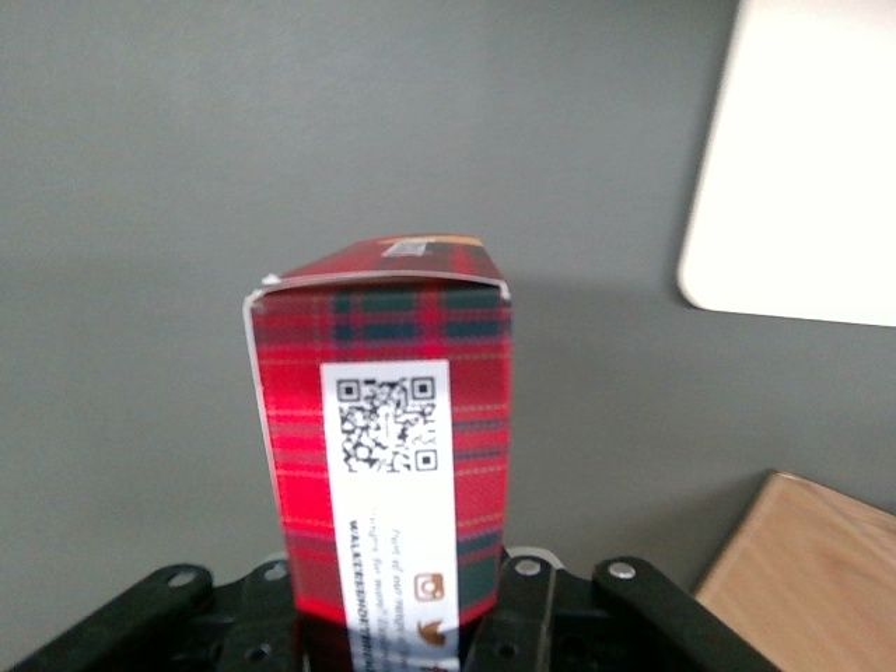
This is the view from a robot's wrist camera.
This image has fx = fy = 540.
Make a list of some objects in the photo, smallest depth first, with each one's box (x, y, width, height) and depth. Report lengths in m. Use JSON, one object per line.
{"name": "wooden block", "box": [697, 473, 199, 199], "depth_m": 0.444}
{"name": "white rectangular board", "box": [679, 0, 217, 326], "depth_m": 0.446}

